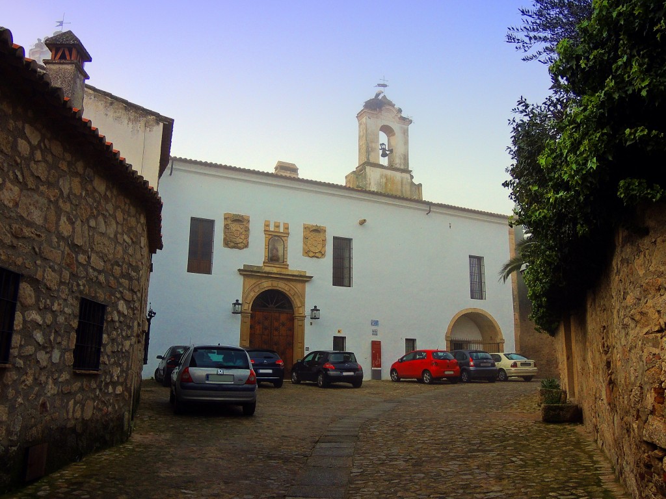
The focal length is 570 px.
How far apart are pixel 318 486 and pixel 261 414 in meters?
5.76

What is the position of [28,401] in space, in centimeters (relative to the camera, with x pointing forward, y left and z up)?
(503, 268, -134)

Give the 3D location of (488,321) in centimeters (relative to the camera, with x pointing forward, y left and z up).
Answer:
(2812, -764, -357)

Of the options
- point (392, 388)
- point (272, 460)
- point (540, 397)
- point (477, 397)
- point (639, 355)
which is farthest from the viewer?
point (392, 388)

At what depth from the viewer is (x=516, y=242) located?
3762 cm

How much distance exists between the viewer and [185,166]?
887 inches

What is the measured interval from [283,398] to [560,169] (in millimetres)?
11263

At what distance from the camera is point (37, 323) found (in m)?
5.22

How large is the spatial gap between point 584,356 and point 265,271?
15701mm

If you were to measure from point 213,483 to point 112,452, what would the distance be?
73.3 inches

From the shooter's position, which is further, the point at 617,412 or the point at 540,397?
the point at 540,397

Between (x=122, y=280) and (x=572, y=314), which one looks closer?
(x=122, y=280)

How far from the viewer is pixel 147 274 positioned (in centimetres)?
1122

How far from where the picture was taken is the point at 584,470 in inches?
237

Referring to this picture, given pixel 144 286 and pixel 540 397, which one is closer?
pixel 144 286

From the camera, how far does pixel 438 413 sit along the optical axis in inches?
464

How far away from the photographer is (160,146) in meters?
17.7

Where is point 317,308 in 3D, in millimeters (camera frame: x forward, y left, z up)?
(23797, 664, -2481)

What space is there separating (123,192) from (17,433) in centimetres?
348

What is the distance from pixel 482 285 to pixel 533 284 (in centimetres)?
1907

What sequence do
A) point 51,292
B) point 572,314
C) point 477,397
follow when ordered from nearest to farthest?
1. point 51,292
2. point 572,314
3. point 477,397

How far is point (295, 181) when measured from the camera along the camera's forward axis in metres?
24.5

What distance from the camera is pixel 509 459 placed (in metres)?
6.68
